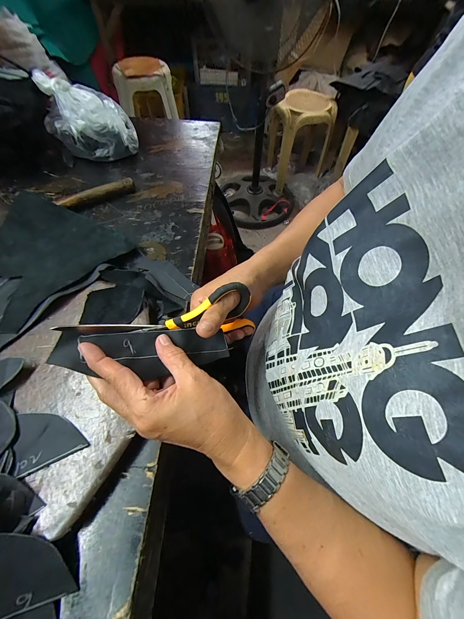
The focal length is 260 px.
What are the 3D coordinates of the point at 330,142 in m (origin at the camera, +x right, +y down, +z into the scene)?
(0.551, -0.934, 1.439)

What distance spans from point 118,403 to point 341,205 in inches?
9.92

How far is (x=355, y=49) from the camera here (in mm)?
1415

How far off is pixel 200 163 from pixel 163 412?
0.513 meters

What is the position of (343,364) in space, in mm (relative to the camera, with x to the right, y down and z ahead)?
(80, 40, 185)

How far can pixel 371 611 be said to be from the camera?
17.9 cm

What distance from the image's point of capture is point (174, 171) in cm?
52.6

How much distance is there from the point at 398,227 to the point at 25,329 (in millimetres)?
394

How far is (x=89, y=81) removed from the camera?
1989 millimetres

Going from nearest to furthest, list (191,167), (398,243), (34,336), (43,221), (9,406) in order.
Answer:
(398,243), (9,406), (34,336), (43,221), (191,167)

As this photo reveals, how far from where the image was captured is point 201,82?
1.686m

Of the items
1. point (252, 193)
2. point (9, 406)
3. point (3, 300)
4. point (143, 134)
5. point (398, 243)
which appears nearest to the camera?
point (398, 243)

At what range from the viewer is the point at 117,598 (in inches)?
8.11

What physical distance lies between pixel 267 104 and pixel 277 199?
51.6 centimetres

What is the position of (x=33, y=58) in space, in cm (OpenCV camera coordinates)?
(-114.5, -144.7, 147.9)

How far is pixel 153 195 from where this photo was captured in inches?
18.93

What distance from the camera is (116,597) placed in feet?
0.676

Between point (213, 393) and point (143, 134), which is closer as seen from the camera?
point (213, 393)

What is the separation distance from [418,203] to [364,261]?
0.152ft

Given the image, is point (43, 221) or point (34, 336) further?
point (43, 221)

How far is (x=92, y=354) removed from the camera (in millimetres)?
218

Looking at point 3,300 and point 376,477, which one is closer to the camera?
point 376,477

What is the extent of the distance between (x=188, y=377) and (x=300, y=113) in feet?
4.931
